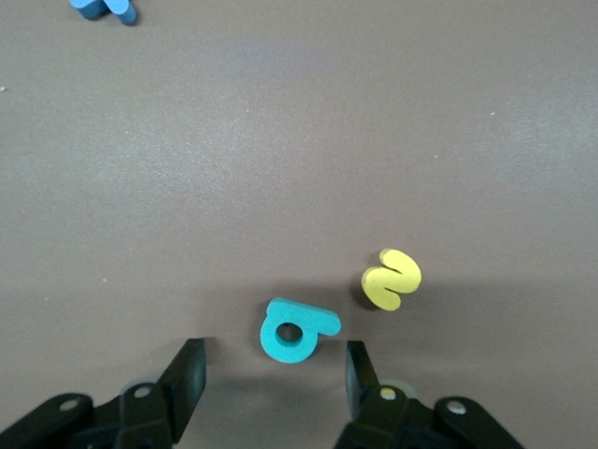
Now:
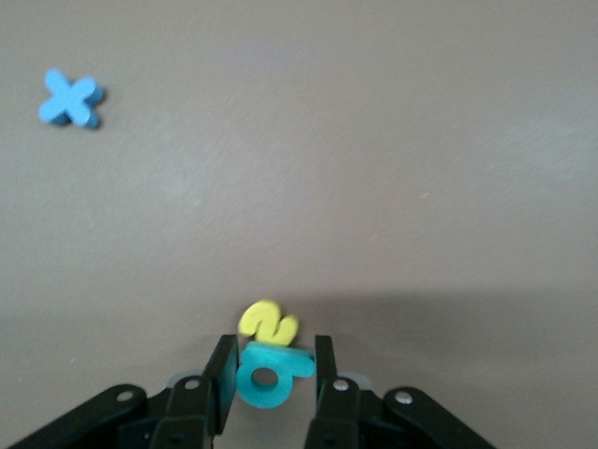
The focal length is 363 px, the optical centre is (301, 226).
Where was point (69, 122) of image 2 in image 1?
[105, 10]
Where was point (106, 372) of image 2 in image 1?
[138, 292]
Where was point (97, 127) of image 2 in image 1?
[135, 21]
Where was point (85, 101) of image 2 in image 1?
out of view
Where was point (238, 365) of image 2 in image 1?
moved
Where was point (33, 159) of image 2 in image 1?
[60, 53]
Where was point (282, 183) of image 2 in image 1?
[339, 96]
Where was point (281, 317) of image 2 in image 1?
moved
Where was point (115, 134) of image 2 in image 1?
[155, 31]
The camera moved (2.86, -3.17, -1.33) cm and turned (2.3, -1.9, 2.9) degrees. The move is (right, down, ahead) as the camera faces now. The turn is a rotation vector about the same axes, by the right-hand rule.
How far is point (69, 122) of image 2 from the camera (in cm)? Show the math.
Same point in image 1: (105, 10)
Lens distortion: small
With the camera's turn undone = (105, 10) rotated by (-2.3, 1.9, -2.9) degrees = (115, 42)
Shift in y = 42 − 122 = -80 px
Pixels from centre = 42 − 226 = -184 px
Depth = (focal length × move down − pixels from centre × move ahead) ÷ shift = (363 × (-3.17) − (-184) × (-1.33)) ÷ (-80) = (-1150.71 − 244.72) ÷ (-80) = -1395.43 ÷ (-80) = 17.4 cm
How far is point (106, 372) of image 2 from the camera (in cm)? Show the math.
Same point in image 1: (138, 292)
Lens distortion: small
With the camera's turn undone = (138, 292) rotated by (-2.3, 1.9, -2.9) degrees = (155, 314)
Shift in y = 314 − 372 = -58 px
Pixels from centre = 314 − 226 = 88 px
Depth = (focal length × move down − pixels from centre × move ahead) ÷ shift = (363 × (-3.17) − 88 × (-1.33)) ÷ (-58) = (-1150.71 − (-117.04)) ÷ (-58) = -1033.67 ÷ (-58) = 17.8 cm
